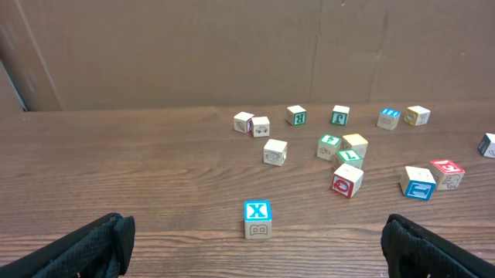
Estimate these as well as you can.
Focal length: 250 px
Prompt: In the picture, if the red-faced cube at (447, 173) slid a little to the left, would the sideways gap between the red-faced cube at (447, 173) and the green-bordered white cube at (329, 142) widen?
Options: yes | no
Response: no

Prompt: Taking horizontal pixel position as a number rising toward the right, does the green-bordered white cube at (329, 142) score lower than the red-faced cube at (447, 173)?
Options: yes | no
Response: yes

